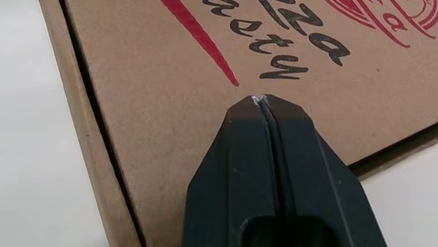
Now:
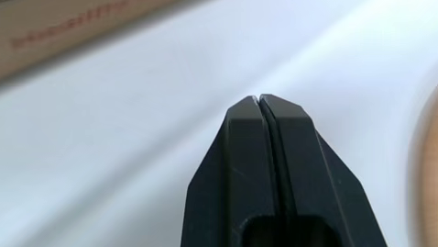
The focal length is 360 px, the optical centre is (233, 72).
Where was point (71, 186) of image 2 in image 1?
out of view
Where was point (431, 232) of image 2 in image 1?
out of view
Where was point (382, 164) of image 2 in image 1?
out of view
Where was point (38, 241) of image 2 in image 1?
out of view
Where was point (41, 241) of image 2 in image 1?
out of view
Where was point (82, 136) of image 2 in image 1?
out of view
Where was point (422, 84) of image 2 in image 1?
out of view
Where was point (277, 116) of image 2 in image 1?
on the gripper
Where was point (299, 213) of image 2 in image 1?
on the gripper
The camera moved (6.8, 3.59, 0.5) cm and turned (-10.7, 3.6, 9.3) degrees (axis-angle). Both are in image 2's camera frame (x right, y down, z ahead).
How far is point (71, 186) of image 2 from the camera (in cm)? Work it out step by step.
Same point in image 1: out of view, so can't triangulate
Depth ≈ 10.8 cm
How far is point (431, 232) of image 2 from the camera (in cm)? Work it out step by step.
Same point in image 1: out of view, so can't triangulate
Depth ≈ 12.5 cm
